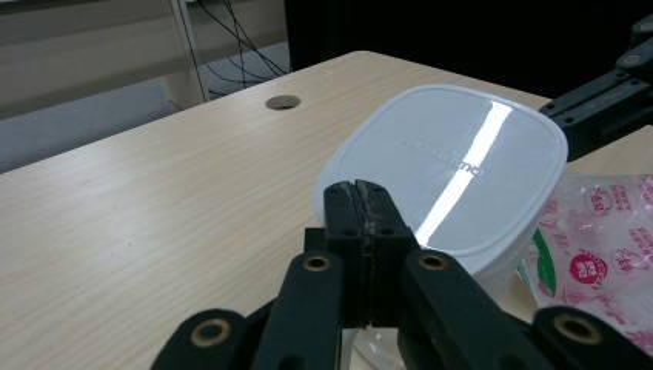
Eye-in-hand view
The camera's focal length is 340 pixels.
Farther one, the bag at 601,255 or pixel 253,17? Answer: Pixel 253,17
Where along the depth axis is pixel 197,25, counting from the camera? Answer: 145.4 centimetres
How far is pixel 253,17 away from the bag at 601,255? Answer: 166.5 centimetres
